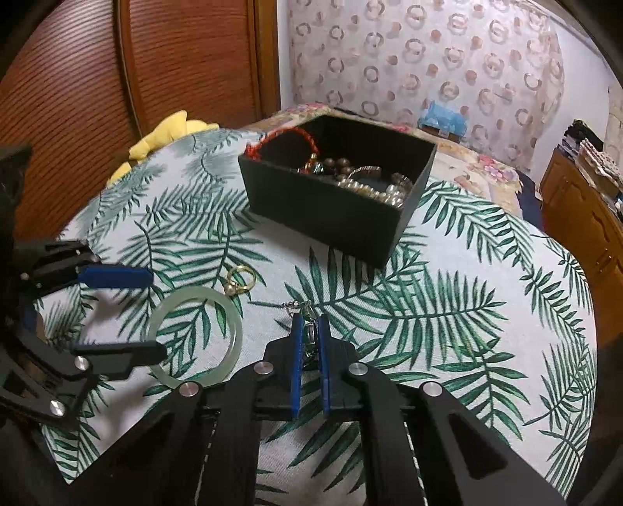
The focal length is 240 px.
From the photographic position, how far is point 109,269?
121mm

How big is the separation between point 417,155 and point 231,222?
0.185m

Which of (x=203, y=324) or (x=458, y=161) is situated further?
(x=458, y=161)

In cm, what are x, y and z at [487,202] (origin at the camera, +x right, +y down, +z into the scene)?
(20.3, -6.9, 21.5)

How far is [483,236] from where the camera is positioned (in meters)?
0.184

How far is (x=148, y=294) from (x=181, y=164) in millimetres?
222

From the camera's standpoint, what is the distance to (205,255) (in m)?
0.180

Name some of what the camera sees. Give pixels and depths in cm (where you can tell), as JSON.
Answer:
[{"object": "red bracelet", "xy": [290, 140]}, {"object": "yellow soft toy", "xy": [168, 132], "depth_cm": 52.7}, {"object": "pale green jade bangle", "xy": [197, 336]}, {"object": "gold pearl ring", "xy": [240, 279]}, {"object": "black open box", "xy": [335, 202], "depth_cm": 14.3}]

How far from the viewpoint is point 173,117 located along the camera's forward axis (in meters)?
0.543

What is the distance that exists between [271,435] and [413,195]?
0.544ft

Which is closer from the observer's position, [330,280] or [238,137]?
[330,280]

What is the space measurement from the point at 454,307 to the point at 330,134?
0.685ft

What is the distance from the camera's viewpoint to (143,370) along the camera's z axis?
0.391 ft

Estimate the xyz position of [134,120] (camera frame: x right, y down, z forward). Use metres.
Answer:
(-0.677, -0.547, 0.615)

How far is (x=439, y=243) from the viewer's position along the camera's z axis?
7.07 inches

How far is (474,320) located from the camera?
13.5 cm

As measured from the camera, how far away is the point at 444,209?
208 millimetres

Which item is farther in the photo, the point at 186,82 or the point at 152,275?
the point at 186,82
